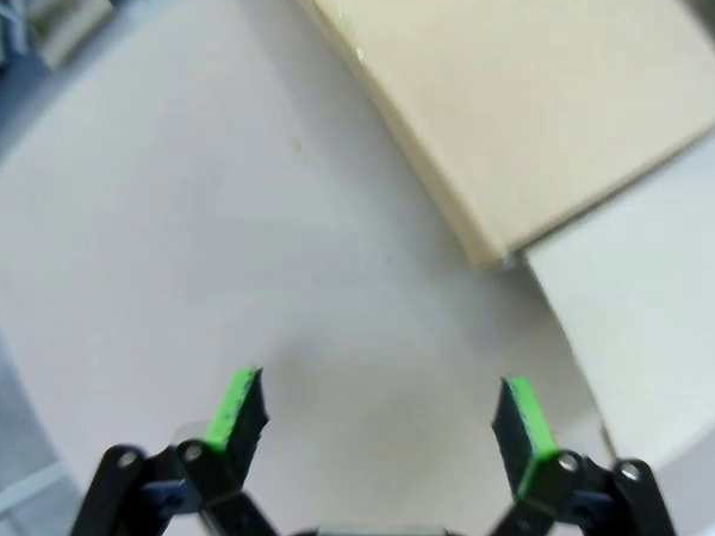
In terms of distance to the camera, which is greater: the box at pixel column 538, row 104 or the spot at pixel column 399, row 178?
The spot at pixel column 399, row 178

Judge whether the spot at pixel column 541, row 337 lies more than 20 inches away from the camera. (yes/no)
No

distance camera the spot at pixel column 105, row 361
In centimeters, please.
~28 centimeters

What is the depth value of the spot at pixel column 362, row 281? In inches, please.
~10 inches

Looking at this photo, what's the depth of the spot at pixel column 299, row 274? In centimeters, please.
~26 centimeters

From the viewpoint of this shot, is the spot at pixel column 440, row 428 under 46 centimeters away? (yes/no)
Yes

